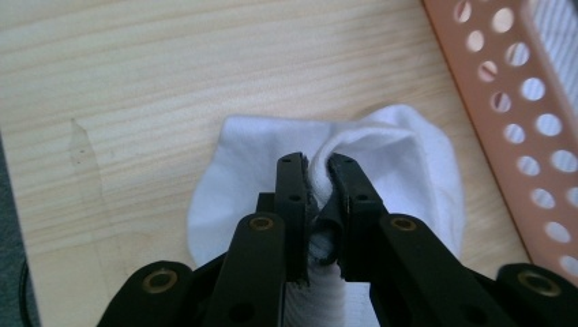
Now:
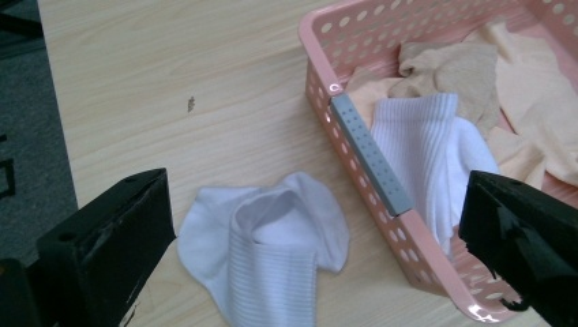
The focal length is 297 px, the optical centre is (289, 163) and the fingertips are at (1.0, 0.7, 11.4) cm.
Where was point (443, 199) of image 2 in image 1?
out of view
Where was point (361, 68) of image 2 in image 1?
out of view
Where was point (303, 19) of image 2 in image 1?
out of view
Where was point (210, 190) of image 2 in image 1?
[243, 121]
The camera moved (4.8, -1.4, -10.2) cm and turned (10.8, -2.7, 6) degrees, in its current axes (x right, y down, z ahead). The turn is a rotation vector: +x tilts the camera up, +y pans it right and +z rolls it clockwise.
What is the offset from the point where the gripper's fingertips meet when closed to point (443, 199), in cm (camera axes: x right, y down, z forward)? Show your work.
Same point in image 1: out of view, so can't triangulate
Depth by eye ≈ 20.1 cm
Right of the camera = (x − centre x) × depth / focal length = (443 − 289) × 20.1 / 297 = 10.4 cm
Down from the camera = (y − centre y) × depth / focal length = (199 − 163) × 20.1 / 297 = 2.4 cm
From the fingertips = (right, down, depth) − fingertips = (10.4, 2.4, 20.1) − (1.0, 0.7, 11.4) = (9.4, 1.7, 8.7) cm
Would closing now pinch that exact spot? no
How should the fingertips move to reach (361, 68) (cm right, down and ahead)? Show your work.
Same point in image 1: out of view, so can't triangulate
Depth by eye ≈ 27.4 cm
Right of the camera ≈ 6.8 cm
Down from the camera ≈ -8.8 cm
From the fingertips = (right, down, depth) − fingertips = (6.8, -8.8, 27.4) − (1.0, 0.7, 11.4) = (5.8, -9.5, 16.0) cm
Would closing now pinch that exact spot? no
